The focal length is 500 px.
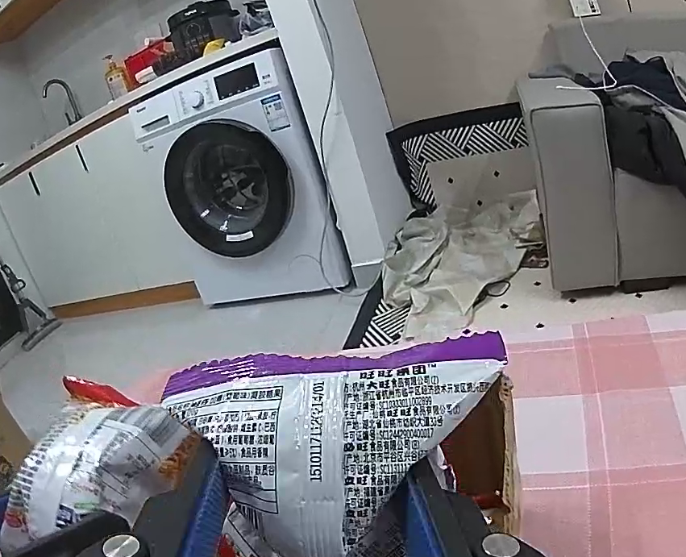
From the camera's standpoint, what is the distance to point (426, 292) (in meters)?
1.865

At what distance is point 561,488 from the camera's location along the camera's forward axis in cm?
30.2

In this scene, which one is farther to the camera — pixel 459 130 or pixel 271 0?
pixel 459 130

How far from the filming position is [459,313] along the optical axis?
65.68 inches

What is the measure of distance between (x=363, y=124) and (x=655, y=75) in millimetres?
1215

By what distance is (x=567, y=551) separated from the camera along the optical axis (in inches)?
10.00

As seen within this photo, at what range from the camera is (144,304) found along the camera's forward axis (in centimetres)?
264.2

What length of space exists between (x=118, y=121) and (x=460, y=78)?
172.7cm

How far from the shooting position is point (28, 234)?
2638mm

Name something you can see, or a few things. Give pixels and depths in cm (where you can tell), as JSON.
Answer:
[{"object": "box", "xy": [501, 445]}, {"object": "purple-topped silver snack bag", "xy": [343, 458], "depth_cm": 10.2}]

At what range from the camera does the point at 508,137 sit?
237.9 centimetres

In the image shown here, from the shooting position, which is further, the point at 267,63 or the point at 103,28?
the point at 103,28

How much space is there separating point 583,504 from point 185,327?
7.112 feet

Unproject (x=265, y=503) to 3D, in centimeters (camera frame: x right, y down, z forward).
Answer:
(-1.7, 5.1, 10.4)

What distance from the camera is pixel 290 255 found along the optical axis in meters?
2.144

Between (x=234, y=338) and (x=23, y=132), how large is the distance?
2290 mm

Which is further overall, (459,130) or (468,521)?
(459,130)

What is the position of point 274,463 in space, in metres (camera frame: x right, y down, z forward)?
(-0.015, 0.042, 0.105)
